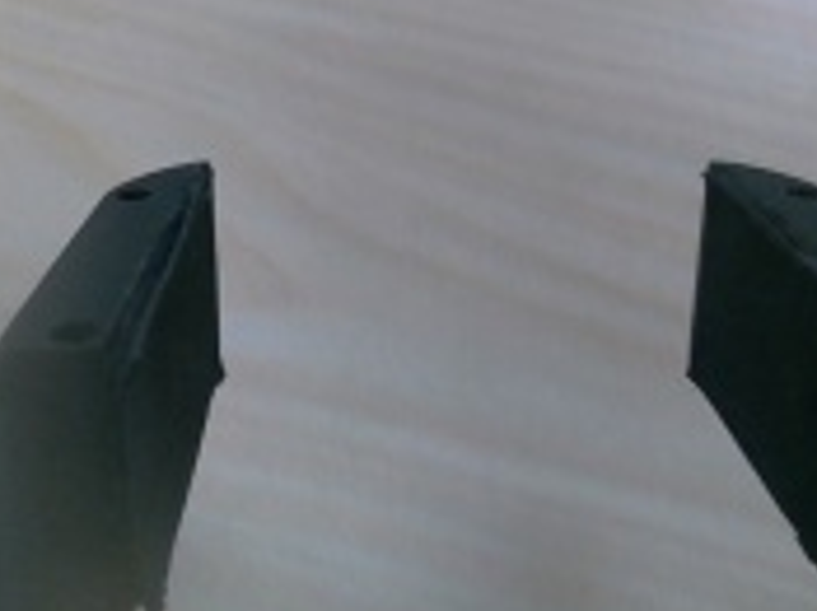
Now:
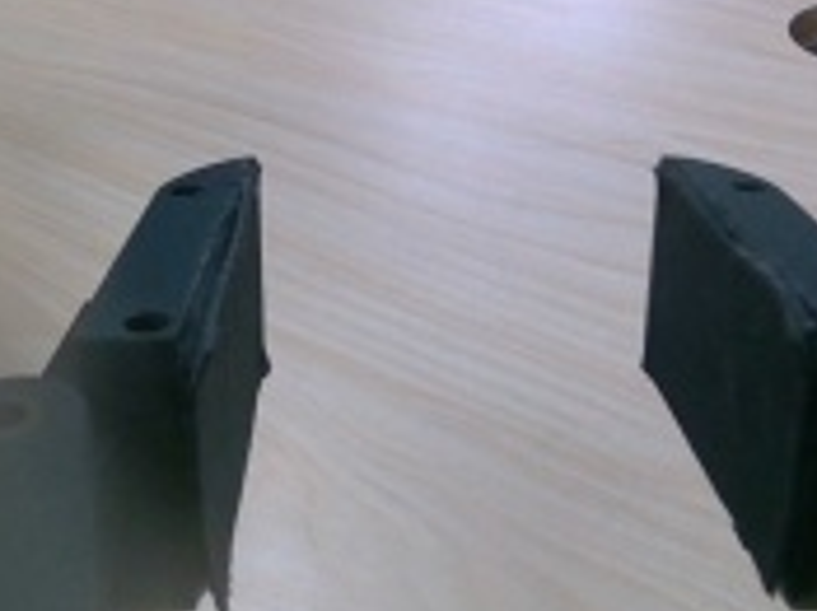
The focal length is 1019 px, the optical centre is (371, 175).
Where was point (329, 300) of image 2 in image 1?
out of view
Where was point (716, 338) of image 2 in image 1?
on the gripper
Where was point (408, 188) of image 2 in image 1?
out of view
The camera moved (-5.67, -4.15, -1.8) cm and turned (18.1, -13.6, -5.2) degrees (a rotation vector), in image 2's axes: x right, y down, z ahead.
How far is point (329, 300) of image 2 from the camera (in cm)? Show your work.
In image 1: out of view, so can't triangulate
Depth by eye ≈ 28.3 cm
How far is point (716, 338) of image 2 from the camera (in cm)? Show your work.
In image 1: it moves with the camera, so can't triangulate
Depth by eye ≈ 8.7 cm
